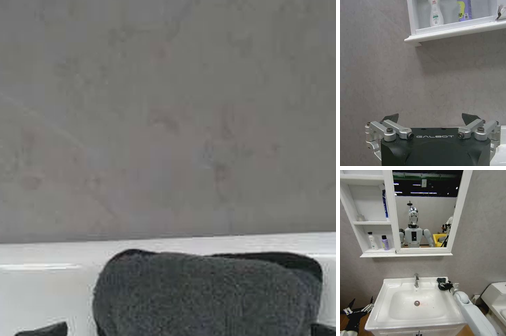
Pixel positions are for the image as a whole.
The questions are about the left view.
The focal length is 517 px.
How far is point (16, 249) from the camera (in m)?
0.29
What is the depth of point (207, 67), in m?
0.25
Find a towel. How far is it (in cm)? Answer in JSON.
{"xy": [200, 315], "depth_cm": 22.2}
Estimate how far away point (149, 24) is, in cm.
24.0
